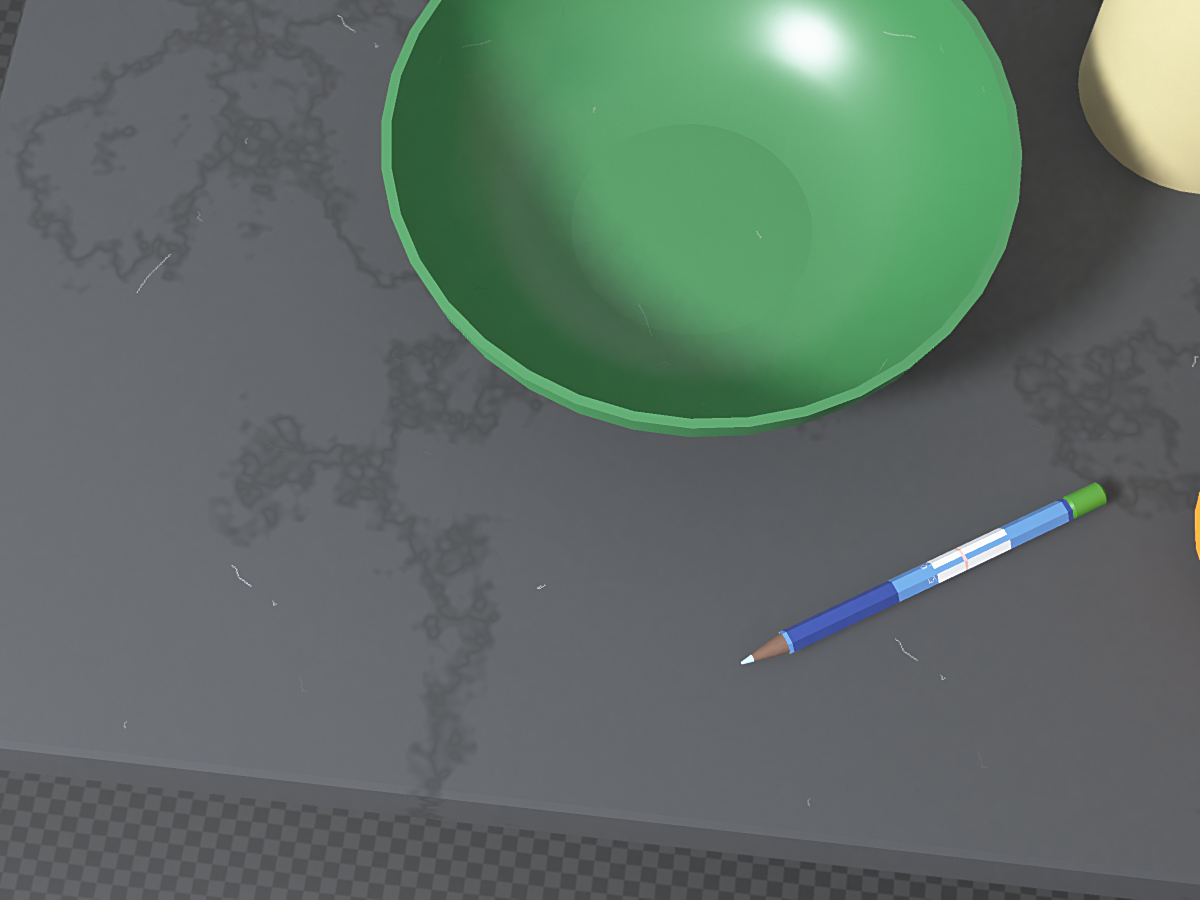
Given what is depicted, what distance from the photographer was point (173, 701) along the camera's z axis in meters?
0.65

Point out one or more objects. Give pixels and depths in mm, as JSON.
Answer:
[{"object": "pencil", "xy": [932, 572], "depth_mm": 658}]

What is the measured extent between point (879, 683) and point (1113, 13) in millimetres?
226

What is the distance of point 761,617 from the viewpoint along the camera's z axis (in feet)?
2.16

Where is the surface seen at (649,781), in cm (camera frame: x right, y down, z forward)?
(1.4, 9.7, 63.8)

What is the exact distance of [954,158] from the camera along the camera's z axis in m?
0.69

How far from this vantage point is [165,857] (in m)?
1.48

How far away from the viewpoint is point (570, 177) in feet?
2.34

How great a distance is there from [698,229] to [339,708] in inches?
7.64

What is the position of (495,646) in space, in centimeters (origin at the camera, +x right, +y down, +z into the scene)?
(-3.1, 5.9, 65.4)

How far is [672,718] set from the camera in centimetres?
64.5

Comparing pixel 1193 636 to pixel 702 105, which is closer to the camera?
pixel 1193 636

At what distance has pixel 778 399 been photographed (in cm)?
66.4

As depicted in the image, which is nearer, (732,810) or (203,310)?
(732,810)

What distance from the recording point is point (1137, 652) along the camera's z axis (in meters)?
0.66

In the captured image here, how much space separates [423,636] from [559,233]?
142mm

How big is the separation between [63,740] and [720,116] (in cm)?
29.0

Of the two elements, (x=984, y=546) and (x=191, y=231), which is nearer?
(x=984, y=546)
